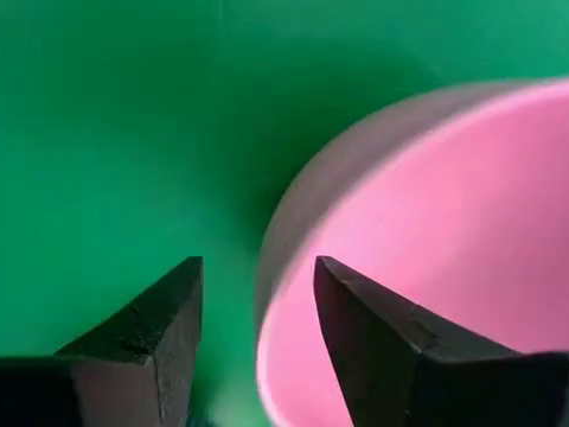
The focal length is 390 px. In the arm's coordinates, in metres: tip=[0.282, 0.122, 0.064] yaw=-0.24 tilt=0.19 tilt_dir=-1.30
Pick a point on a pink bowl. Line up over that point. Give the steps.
Pink bowl: at (471, 249)
Spot straight below the gripper: (244, 186)
Offset right in the picture ~ 0.096 m
Offset up in the picture ~ -0.024 m
Picture right, in the arm's axes = (cos(yaw), sin(yaw)) = (cos(-0.24), sin(-0.24)) = (0.971, -0.238)
Picture up, in the arm's axes = (-sin(yaw), cos(yaw)) = (0.238, 0.971)
Move = offset right * picture right + offset up * picture up = 0.096 * (0.971, -0.238) + (-0.024) * (0.238, 0.971) = (0.088, -0.046) m
Goal = tip + move = (0.282, 0.122) + (0.088, -0.046) = (0.370, 0.076) m
Distance to move = sqrt(0.088**2 + (-0.046)**2) = 0.099 m
Already lined up (within 0.02 m)? 0.099 >= 0.02, so no
